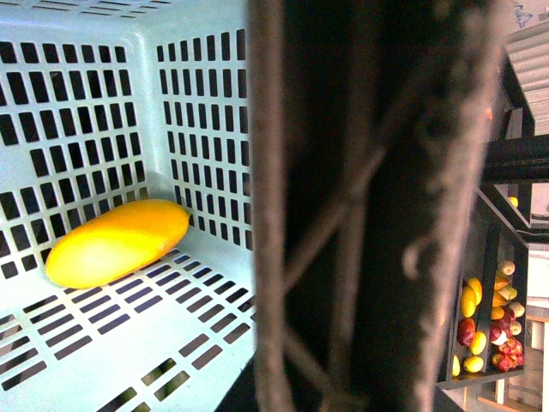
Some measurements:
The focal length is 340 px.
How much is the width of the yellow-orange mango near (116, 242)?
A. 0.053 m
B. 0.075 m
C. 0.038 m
A.
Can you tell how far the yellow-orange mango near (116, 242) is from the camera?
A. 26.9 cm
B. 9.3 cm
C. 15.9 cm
A.
